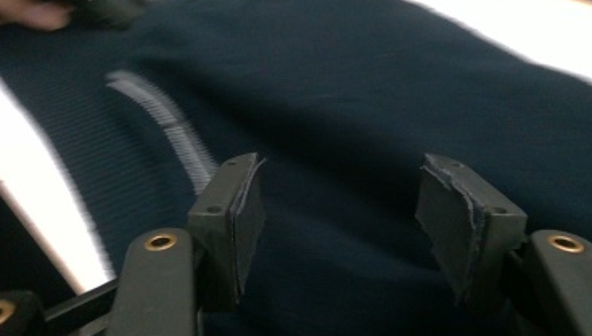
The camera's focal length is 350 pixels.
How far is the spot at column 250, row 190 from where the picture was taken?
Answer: Approximately 8.7 cm
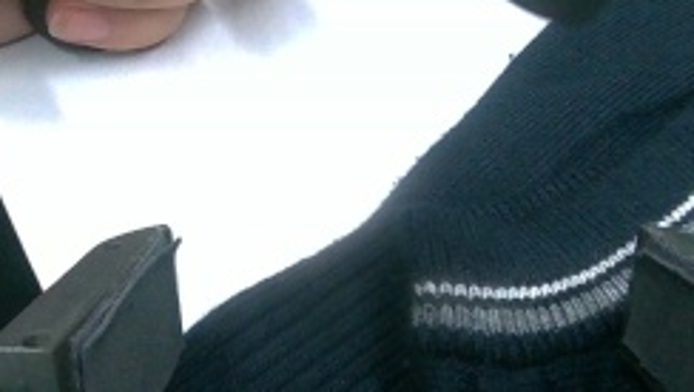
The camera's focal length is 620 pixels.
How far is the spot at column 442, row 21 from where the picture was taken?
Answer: Approximately 17.5 cm
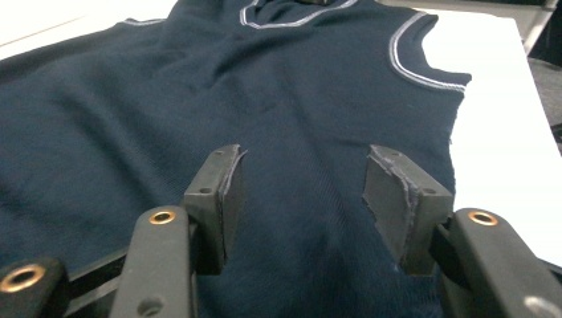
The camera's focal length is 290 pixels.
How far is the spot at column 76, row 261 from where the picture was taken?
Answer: Approximately 16.1 cm
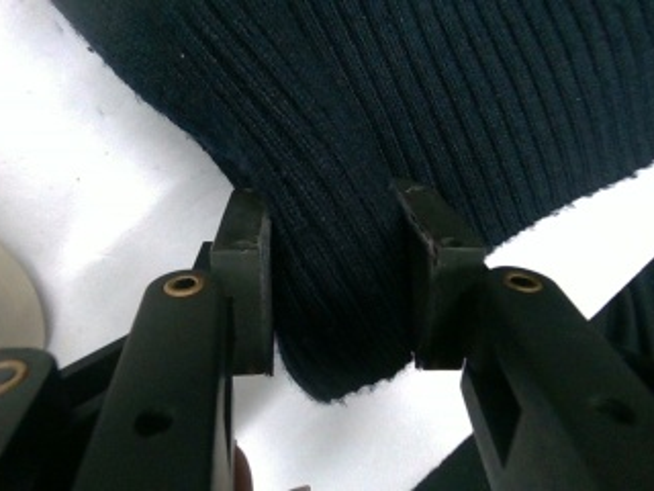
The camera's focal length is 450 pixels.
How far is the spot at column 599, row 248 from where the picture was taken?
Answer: Approximately 14.2 cm
